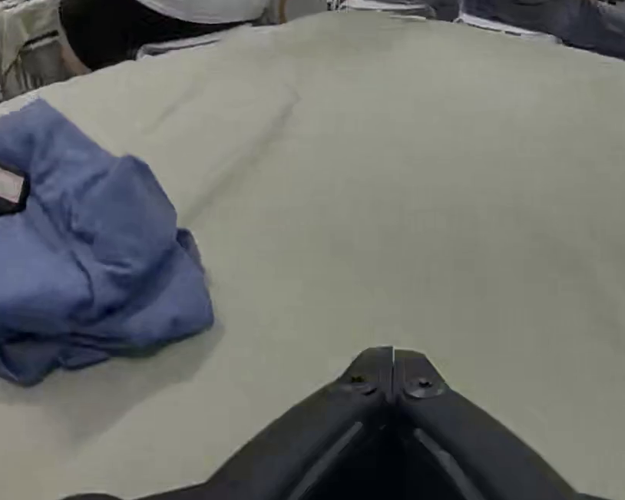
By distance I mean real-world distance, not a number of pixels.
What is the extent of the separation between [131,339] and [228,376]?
0.053 m

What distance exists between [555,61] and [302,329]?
2.288ft

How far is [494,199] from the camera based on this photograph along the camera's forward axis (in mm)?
321

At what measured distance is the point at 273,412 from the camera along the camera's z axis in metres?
0.201

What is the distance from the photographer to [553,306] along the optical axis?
0.755 ft

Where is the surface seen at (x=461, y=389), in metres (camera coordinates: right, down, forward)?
(0.069, 0.070, 0.200)

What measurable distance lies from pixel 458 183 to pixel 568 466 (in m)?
0.242

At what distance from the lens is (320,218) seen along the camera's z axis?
1.036ft

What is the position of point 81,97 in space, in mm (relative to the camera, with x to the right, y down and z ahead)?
(-347, -200, 565)

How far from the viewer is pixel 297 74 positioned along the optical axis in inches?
23.18

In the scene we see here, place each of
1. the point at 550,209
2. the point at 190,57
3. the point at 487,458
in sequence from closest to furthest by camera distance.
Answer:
the point at 487,458 → the point at 550,209 → the point at 190,57

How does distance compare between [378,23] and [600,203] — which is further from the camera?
[378,23]

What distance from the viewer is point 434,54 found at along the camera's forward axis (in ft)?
2.150

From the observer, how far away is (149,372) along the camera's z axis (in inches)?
8.69

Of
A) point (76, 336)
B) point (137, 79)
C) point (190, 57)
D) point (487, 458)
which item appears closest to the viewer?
point (487, 458)

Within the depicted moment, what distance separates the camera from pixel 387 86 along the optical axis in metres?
0.532

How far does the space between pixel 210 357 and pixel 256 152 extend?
22.8cm

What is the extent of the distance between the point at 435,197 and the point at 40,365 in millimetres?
292

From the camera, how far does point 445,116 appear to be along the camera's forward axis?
0.451 metres

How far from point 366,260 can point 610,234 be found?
0.185 meters

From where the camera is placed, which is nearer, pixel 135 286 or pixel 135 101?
pixel 135 286

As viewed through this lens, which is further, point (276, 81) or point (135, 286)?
point (276, 81)

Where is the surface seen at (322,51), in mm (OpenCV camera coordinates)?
(8, -329, 682)
